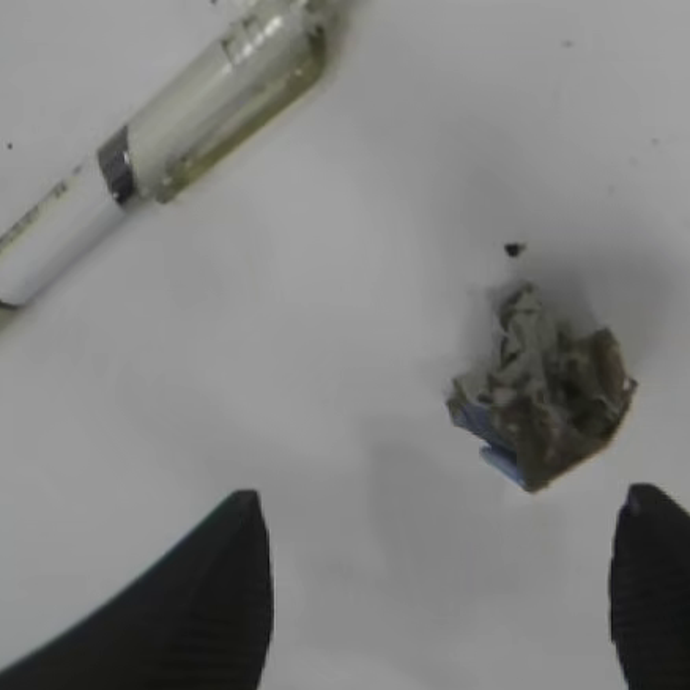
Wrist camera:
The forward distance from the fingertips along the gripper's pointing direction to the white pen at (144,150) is 4.5 centimetres.
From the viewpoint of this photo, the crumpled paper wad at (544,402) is 13.8 centimetres away.
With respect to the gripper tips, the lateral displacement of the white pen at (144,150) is 5.2 centimetres to the left.
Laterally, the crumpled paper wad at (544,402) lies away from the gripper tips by 2.0 centimetres to the right.
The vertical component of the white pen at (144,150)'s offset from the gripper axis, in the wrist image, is 4.7 centimetres up.
